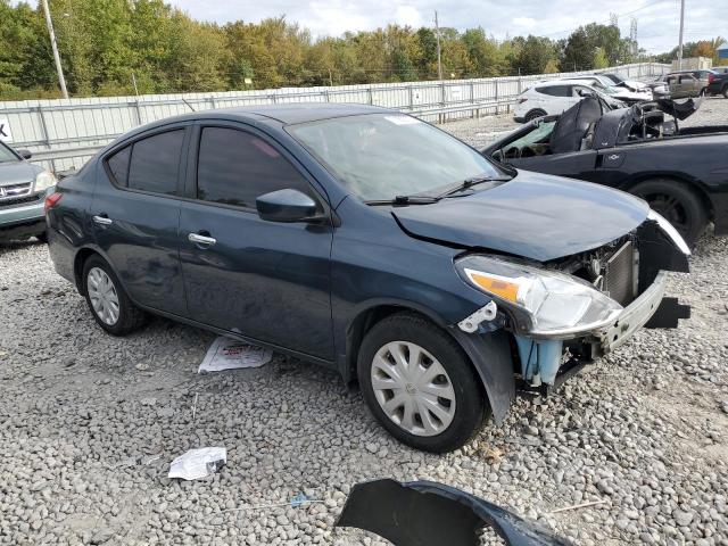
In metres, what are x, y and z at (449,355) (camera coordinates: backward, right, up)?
(-2.77, 0.39, -0.38)

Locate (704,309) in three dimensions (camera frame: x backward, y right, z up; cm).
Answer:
(-472, 266, -29)

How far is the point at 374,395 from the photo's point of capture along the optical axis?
3135 millimetres

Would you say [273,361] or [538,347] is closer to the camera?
[538,347]

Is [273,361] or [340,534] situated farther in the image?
[273,361]

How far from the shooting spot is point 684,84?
29.1 meters

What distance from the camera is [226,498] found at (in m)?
2.88

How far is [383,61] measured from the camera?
79938 millimetres

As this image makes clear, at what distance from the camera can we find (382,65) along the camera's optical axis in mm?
79625

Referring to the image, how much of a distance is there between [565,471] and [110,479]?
2264 mm

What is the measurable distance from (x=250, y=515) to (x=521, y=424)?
148 centimetres

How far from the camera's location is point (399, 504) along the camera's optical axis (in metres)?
2.25

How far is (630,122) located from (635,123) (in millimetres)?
163

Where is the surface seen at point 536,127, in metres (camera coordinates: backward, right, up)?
(-6.88, 1.96, 1.65)

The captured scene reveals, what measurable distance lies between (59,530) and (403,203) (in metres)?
2.26

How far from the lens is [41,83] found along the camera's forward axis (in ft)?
167

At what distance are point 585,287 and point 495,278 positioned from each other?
1.44 ft

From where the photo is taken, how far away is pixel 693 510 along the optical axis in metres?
2.56

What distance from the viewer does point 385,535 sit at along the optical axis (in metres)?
2.18

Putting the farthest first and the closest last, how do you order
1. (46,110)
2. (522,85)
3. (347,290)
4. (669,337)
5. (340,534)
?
1. (522,85)
2. (46,110)
3. (669,337)
4. (347,290)
5. (340,534)

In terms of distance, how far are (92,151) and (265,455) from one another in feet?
41.5

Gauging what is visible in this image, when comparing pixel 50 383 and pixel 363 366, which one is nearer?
pixel 363 366

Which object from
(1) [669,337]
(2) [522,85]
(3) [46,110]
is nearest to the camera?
(1) [669,337]
